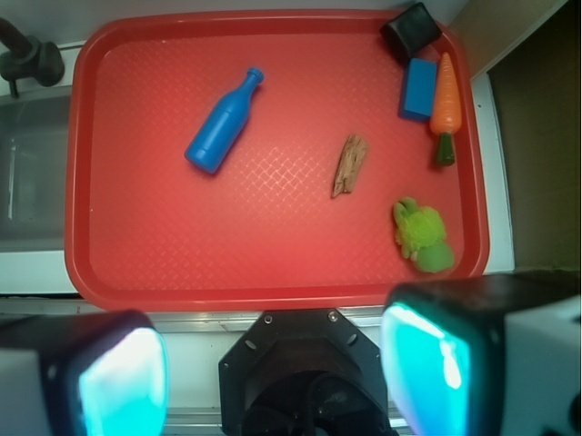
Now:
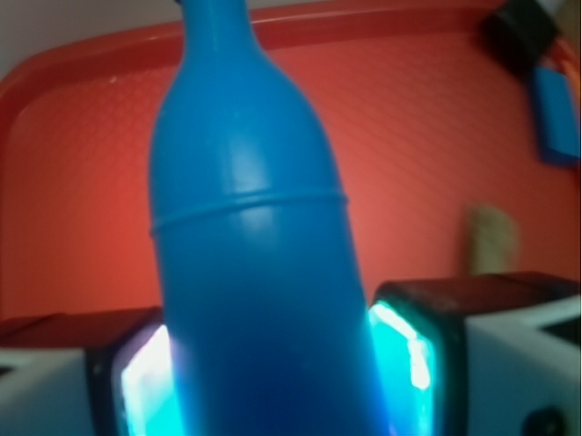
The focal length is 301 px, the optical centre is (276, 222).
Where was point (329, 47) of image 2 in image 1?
[289, 37]
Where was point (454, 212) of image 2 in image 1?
[342, 138]
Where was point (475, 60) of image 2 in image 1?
[375, 52]
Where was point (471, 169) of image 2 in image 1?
[357, 116]
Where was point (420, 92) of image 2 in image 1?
[337, 69]
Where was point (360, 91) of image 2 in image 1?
[302, 65]
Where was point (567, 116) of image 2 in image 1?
[422, 90]
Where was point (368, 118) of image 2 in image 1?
[304, 81]
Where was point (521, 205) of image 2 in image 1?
[383, 139]
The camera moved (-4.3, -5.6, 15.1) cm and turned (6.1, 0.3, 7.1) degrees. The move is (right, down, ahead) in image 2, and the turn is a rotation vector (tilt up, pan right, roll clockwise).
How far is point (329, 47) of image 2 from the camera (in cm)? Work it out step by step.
In image 1: (289, 37)
Lens distortion: too large to triangulate
Depth by eye ~ 18.3 cm
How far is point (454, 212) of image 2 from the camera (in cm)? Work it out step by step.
In image 1: (342, 138)
Lens distortion: small
Corrected for the turn = (342, 138) rotated by (-6.1, -0.3, -7.1) degrees = (330, 165)
Disparity in x = 330 - 454 = -124 px
Pixels from centre = 330 - 276 = 54 px
Depth = (focal length * move right - pixels from centre * move ahead) / disparity = (301 * (-4.3) - 54 * 15.1) / (-124) = (-1294.3 - 815.4) / (-124) = -2109.7 / (-124) = 17.0 cm
